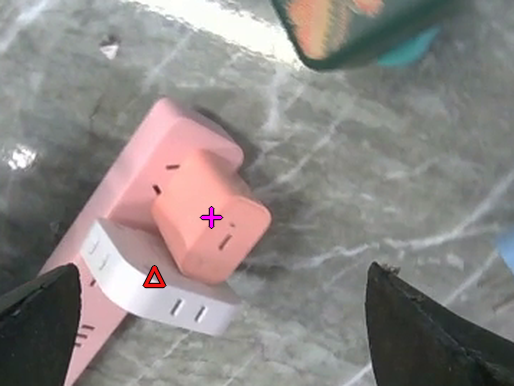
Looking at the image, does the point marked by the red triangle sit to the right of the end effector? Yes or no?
No.
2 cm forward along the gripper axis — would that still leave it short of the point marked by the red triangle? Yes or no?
Yes.
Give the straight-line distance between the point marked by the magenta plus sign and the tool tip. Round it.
8 cm, roughly.
